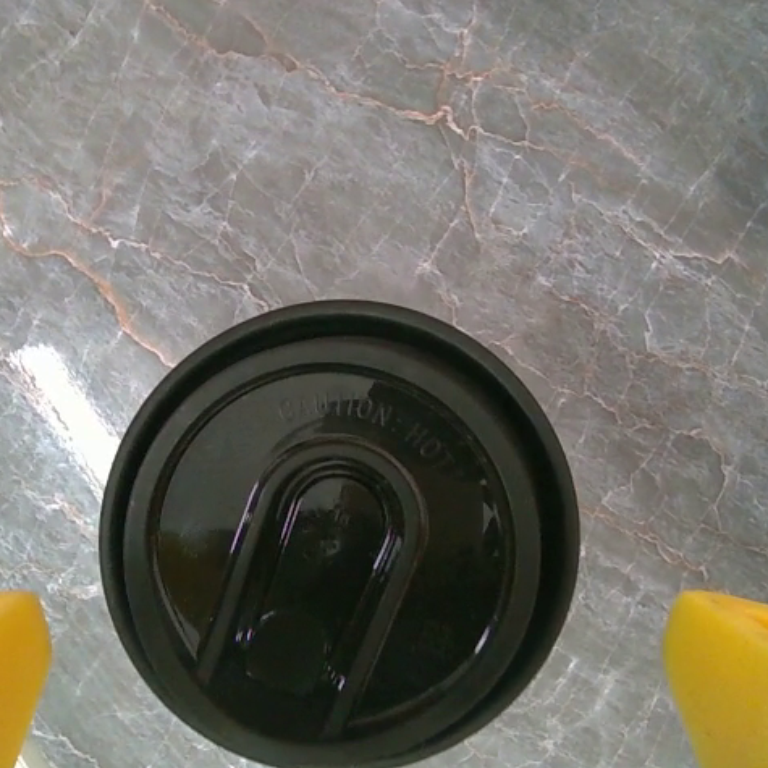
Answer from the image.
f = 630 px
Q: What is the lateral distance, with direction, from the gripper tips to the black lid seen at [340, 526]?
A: 0.3 cm to the left
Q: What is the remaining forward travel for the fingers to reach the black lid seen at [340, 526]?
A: 2.7 cm
